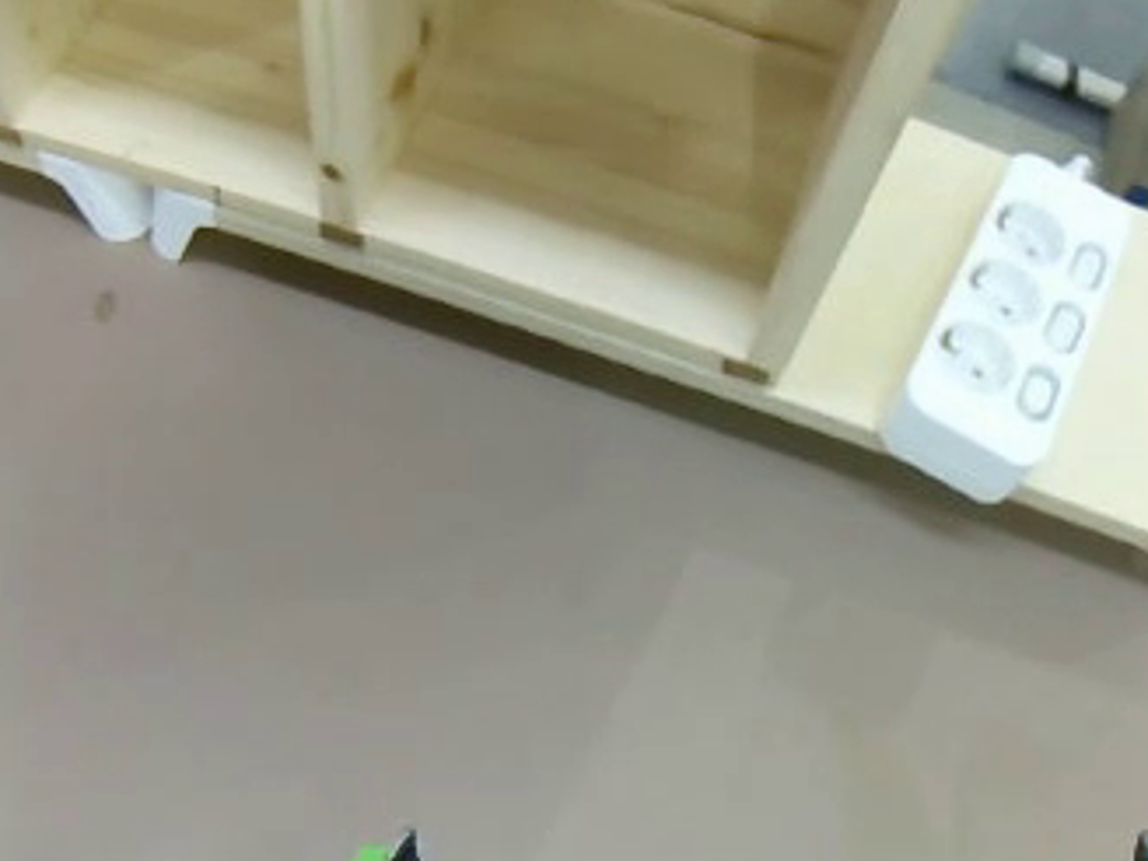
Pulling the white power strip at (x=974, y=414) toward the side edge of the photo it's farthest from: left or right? Left.
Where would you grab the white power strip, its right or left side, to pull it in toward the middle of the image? Left.
